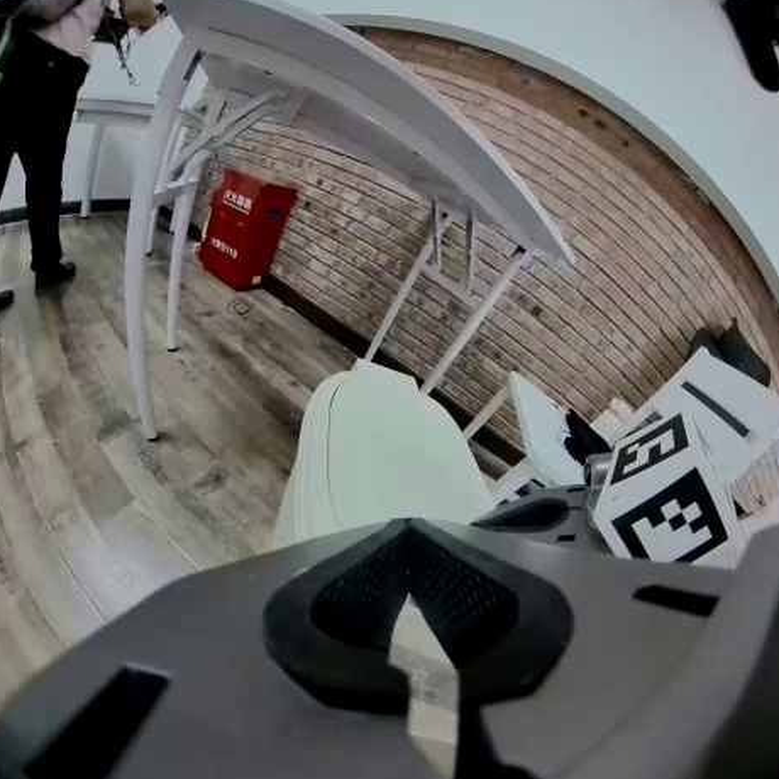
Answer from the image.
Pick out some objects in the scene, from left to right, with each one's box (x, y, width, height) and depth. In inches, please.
red fire extinguisher box: [200, 169, 96, 121]; 35.7 in
white chair: [462, 373, 122, 132]; 19.1 in

